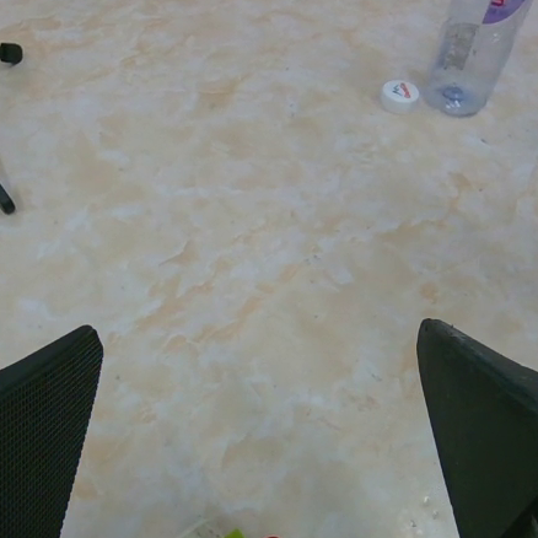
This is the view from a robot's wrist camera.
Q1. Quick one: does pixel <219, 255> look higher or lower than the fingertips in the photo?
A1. higher

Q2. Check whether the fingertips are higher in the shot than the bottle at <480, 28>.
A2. no

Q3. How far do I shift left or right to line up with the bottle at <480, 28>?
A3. right by 0.162 m

